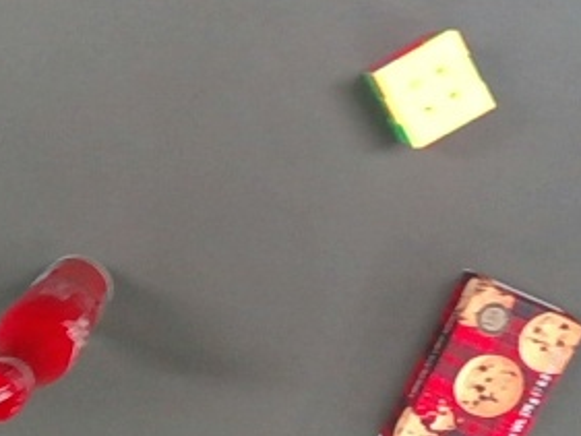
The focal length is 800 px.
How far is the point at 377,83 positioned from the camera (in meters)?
0.526

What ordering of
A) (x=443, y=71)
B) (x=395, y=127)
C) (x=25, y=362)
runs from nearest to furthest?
(x=25, y=362)
(x=443, y=71)
(x=395, y=127)

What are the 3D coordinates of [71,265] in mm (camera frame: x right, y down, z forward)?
(-156, 34, 558)

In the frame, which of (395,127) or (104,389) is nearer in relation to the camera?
(395,127)

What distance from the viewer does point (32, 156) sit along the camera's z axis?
1.840 ft

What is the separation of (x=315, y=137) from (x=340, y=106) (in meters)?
0.028

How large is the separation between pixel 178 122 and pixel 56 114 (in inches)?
3.40

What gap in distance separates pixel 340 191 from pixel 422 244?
0.073m

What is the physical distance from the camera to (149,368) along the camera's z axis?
0.599 m

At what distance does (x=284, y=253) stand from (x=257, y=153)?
0.076 metres

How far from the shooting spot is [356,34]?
55.7cm

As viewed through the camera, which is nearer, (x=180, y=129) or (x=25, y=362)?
(x=25, y=362)

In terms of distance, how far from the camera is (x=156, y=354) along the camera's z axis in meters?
0.597

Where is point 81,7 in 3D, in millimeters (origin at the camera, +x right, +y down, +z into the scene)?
(-144, -145, 542)

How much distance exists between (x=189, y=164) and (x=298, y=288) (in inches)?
4.80

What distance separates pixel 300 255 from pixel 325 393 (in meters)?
0.111

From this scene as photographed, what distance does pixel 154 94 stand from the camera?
1.827 ft

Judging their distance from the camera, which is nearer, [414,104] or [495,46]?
[414,104]

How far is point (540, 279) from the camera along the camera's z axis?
1.973ft

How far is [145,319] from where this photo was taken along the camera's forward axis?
0.590 metres

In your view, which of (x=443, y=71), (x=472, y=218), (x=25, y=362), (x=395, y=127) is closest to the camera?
(x=25, y=362)

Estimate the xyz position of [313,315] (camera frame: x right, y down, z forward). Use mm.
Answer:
(16, 73, 597)

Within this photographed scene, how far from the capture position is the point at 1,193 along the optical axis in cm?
56.5
